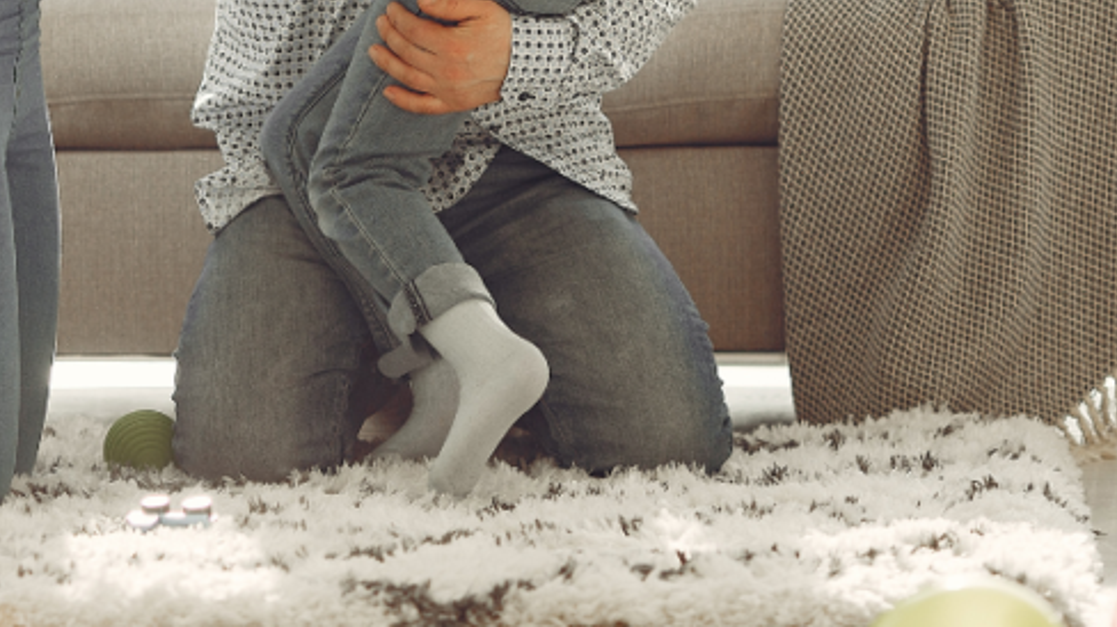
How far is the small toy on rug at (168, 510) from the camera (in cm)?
568.9
